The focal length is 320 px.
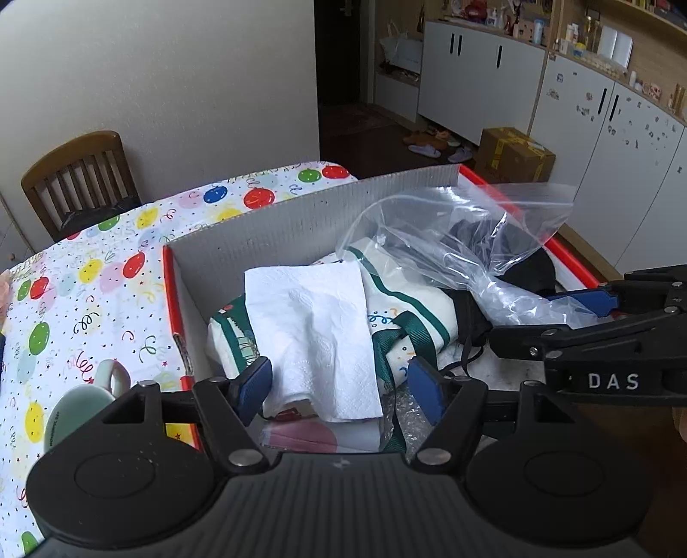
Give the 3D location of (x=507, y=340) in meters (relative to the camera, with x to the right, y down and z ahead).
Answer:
(0.090, 0.029, 0.155)

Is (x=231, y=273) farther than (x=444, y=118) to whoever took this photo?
No

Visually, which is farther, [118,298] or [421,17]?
[421,17]

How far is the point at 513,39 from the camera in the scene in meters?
1.20

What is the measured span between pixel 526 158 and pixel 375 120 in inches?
60.72

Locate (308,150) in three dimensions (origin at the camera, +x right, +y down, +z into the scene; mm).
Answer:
(-127, -552, 1229)

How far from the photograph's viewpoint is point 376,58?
7.532 feet

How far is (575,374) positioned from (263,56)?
1.18 metres

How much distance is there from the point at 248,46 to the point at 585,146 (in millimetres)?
1570

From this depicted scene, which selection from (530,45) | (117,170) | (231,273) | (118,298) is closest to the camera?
(231,273)

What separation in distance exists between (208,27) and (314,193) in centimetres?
95.8

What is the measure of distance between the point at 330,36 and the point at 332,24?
0.12m

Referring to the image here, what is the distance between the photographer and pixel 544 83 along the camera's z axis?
3.875ft

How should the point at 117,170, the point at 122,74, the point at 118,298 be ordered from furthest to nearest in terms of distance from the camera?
the point at 117,170 → the point at 122,74 → the point at 118,298

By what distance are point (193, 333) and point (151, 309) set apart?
0.482 ft

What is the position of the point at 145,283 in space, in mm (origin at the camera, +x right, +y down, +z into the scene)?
(-226, -3, 326)

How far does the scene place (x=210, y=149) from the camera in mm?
1024

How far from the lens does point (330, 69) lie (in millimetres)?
2353

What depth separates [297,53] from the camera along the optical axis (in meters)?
0.91

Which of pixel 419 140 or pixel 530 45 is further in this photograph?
pixel 419 140

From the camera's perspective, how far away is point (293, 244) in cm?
26.7

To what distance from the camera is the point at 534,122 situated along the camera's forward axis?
53.76 inches

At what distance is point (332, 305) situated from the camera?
0.716 feet
